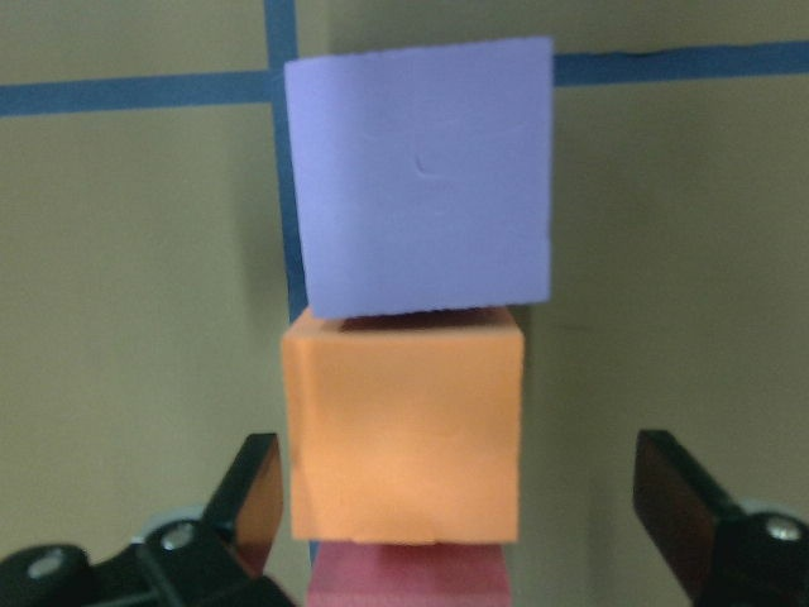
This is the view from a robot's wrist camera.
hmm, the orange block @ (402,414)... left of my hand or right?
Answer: left
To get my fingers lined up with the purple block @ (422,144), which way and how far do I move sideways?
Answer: left: 0.9 centimeters
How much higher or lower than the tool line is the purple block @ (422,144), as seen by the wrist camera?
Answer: up: 7.6 centimeters
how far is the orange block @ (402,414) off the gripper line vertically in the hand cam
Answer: up: 2.3 centimeters
